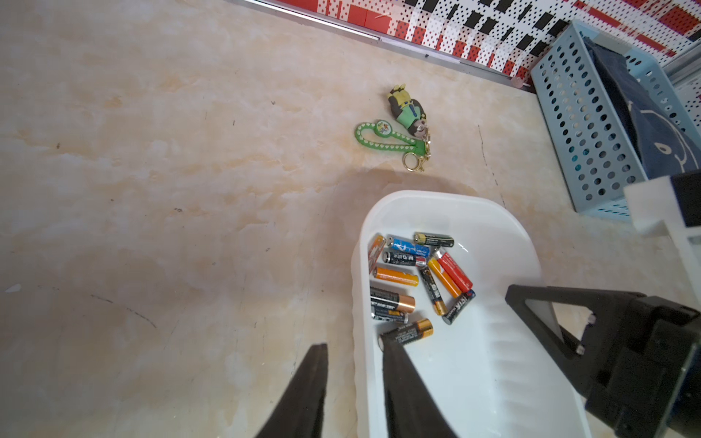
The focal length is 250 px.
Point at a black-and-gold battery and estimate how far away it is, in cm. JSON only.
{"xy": [422, 238], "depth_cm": 25.0}
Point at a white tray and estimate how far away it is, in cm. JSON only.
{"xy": [500, 390], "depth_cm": 22.3}
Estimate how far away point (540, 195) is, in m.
0.35
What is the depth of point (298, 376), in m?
0.07
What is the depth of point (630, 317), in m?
0.15
